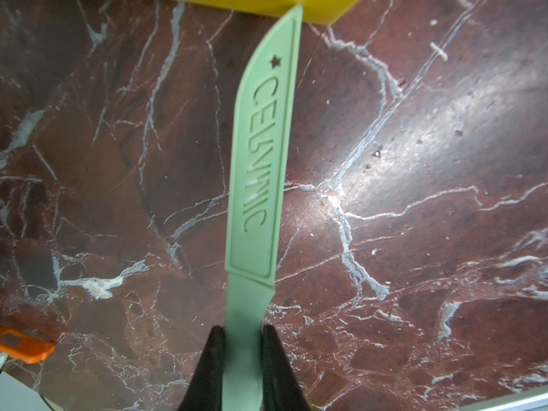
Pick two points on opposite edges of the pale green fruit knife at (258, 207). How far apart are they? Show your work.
True size ≈ 1.8 cm
Edges: (228, 204), (281, 210)
Size in pixels = √((281 - 228)² + (210 - 204)²) = 53 px
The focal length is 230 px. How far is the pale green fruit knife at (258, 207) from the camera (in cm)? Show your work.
Distance = focal length · true size / size in pixels = 230 · 1.8 / 53 = 7.8 cm
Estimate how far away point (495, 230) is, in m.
0.12
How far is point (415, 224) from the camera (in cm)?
12.2
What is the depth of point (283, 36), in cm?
6.9
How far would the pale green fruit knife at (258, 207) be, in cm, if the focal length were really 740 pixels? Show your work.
Distance = focal length · true size / size in pixels = 740 · 1.8 / 53 = 25.1 cm
